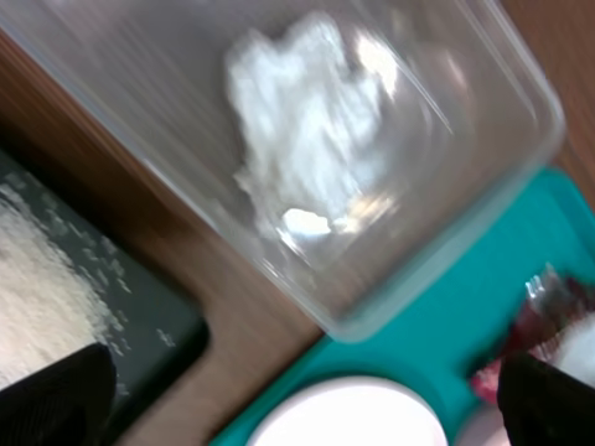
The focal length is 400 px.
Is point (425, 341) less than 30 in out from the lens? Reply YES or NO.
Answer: YES.
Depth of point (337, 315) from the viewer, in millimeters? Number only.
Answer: 334
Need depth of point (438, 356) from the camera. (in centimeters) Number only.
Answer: 35.5
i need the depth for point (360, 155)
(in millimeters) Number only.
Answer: 313
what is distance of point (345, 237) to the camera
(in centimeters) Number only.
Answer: 32.3
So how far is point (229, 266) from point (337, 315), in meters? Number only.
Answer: 0.098
